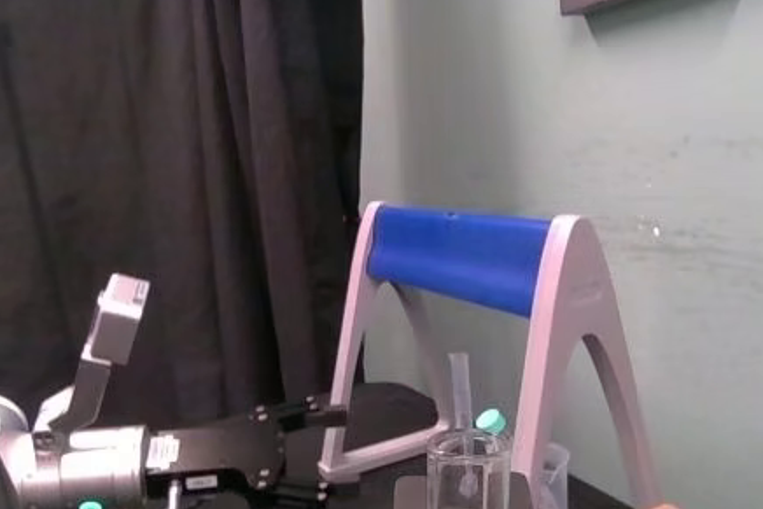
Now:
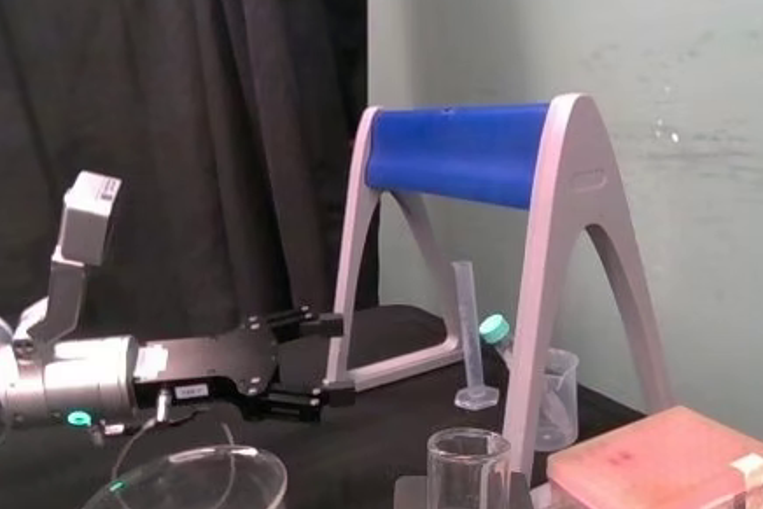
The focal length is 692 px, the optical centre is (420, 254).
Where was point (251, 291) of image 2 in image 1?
[238, 361]
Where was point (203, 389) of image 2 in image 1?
[213, 480]
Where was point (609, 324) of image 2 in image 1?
[592, 405]
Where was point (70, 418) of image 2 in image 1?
[82, 508]
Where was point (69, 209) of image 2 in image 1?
[102, 310]
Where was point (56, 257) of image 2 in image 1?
[85, 356]
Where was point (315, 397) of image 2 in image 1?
[322, 491]
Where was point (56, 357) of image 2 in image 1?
[72, 447]
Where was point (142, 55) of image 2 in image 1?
[143, 127]
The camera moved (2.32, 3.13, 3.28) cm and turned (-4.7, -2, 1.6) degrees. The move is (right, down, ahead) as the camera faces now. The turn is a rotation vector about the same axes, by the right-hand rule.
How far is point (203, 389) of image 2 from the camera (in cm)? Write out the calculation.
Same point in image 1: (213, 480)
Lens distortion: small
Without the rotation = (213, 480) rotated by (4.7, 2, -1.6) degrees = (249, 422)
Shift in x = 249 - 203 = 46 px
Pixels from centre = 249 - 420 = -171 px
Depth = (focal length * move right - pixels from centre * move ahead) / shift = (692 * 2.32 - (-171) * 3.28) / 46 = (1605.44 - (-560.88)) / 46 = 2166.32 / 46 = 47.1 cm
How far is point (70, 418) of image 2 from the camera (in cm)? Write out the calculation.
Same point in image 1: (82, 508)
Lens distortion: small
Without the rotation = (82, 508) rotated by (4.7, 2, -1.6) degrees = (126, 450)
Shift in x = 126 - 70 = 56 px
Pixels from centre = 126 - 420 = -294 px
Depth = (focal length * move right - pixels from centre * move ahead) / shift = (692 * 2.32 - (-294) * 3.28) / 56 = (1605.44 - (-964.32)) / 56 = 2569.76 / 56 = 45.9 cm
